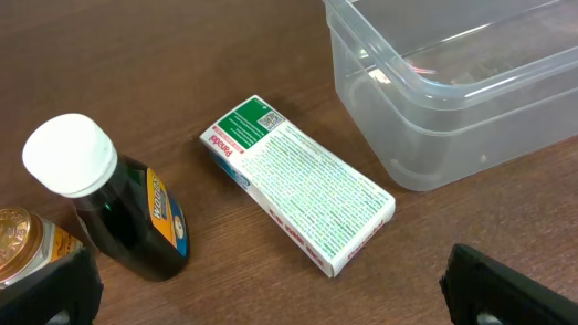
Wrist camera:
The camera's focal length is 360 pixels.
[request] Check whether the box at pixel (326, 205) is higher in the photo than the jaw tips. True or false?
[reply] True.
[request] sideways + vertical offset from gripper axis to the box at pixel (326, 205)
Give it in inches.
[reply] It's 1.1 inches right and 1.9 inches down in the gripper's frame.
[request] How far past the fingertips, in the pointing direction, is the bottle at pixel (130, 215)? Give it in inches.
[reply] Close to 2.4 inches.
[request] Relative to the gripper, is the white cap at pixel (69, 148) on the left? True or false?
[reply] True.
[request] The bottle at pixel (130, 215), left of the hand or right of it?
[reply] Left, judging by the image.
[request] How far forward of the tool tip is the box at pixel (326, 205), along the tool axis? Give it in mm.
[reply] 91 millimetres along the approach axis.
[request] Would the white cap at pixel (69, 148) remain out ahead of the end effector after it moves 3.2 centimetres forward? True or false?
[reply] True.
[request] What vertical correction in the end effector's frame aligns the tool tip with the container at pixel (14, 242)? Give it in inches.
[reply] Go 2.2 inches down.
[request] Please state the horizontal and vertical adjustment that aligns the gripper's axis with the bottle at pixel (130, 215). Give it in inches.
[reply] It's 2.6 inches left and 1.2 inches down.
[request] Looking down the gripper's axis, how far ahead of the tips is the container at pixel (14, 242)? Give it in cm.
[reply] Roughly 7.0 centimetres.
